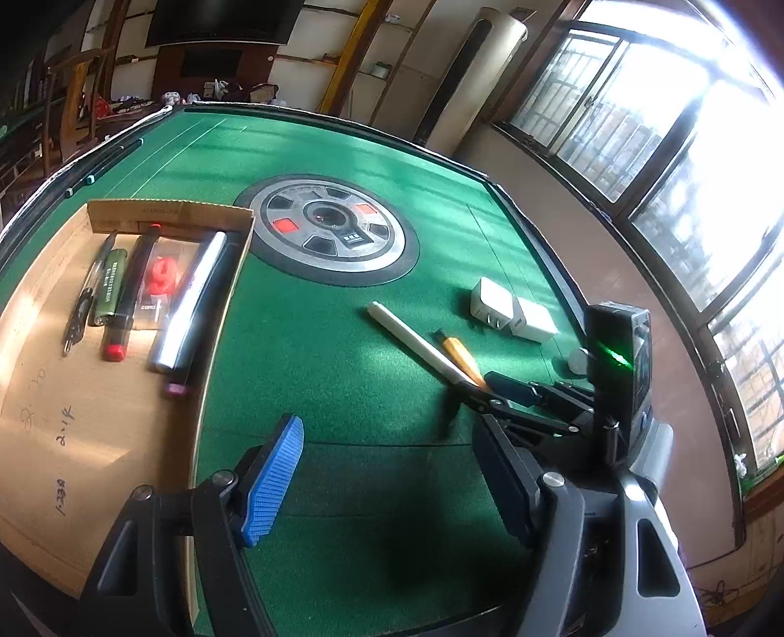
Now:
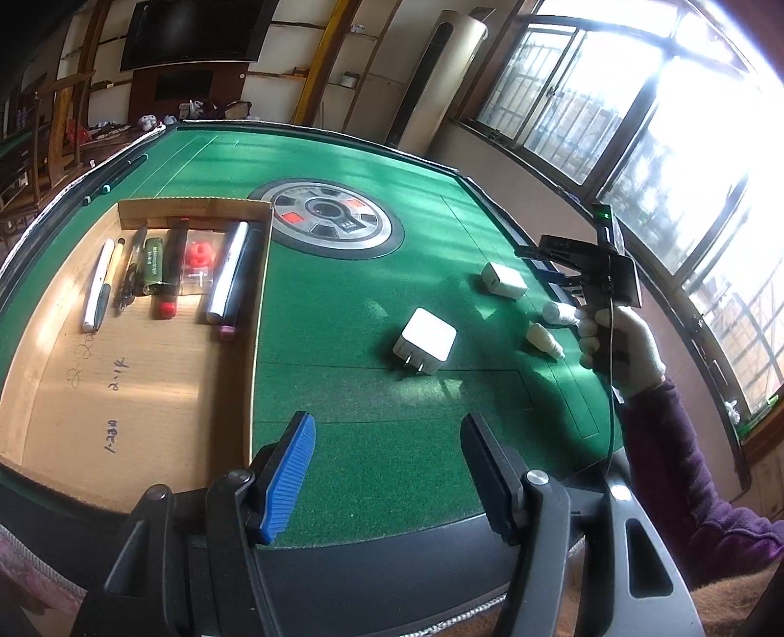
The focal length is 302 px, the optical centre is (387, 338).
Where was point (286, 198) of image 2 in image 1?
[283, 199]
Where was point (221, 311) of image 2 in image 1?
[172, 360]
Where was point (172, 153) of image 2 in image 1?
[170, 137]
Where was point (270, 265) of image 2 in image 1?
[241, 293]
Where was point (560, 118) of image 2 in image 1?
[597, 130]
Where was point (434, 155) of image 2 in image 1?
[463, 156]
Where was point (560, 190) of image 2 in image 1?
[591, 206]
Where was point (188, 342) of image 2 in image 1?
[135, 395]
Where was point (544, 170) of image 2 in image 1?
[577, 183]
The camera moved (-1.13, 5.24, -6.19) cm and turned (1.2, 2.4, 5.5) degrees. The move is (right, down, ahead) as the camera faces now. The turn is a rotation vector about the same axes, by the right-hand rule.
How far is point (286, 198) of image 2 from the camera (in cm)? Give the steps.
In image 1: (283, 199)
Lens distortion: too large to triangulate
Depth ≈ 38.4 cm
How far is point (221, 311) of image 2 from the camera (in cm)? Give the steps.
In image 1: (172, 360)
Lens distortion: too large to triangulate
Depth ≈ 21.0 cm
